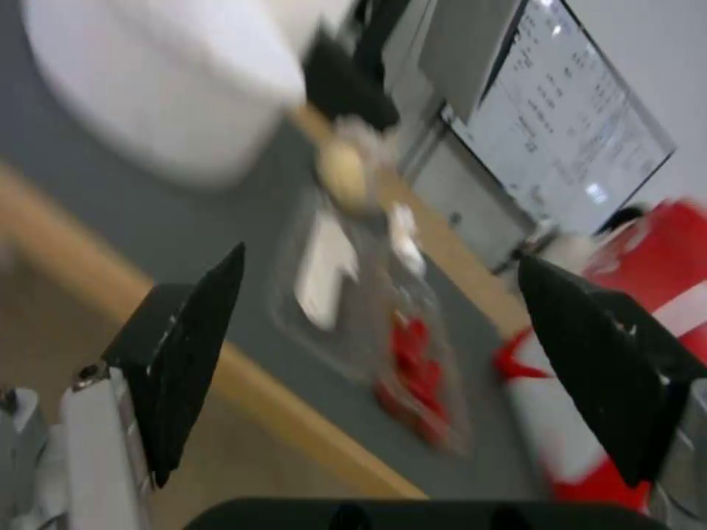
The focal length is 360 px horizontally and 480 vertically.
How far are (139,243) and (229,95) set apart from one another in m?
0.108

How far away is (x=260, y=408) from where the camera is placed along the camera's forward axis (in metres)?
0.246

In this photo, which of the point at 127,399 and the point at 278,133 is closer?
the point at 127,399

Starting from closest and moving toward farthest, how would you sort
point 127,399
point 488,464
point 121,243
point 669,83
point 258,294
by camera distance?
point 127,399, point 121,243, point 258,294, point 488,464, point 669,83

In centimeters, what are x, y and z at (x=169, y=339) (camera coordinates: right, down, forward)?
(-4.2, 1.2, 8.1)

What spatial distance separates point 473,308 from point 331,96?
1.278ft

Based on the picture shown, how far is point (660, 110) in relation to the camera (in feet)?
8.870

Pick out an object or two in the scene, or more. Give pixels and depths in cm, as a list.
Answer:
- ball (345,173): 46.9 cm
- tray (383,323): 39.7 cm
- bowl (169,80): 25.2 cm

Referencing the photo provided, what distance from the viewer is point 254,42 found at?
1.275 feet

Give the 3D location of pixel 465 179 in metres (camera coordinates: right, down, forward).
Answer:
(1.061, -0.631, 3.381)

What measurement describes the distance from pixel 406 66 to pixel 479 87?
1459 millimetres

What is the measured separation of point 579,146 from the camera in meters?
2.922

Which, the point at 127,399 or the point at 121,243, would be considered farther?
the point at 121,243

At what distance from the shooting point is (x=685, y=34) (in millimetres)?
2505

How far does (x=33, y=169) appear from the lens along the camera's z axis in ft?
0.706

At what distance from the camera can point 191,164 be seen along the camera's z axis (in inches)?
12.01

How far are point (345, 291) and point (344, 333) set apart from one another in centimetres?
4.8

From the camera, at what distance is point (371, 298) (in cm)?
41.7
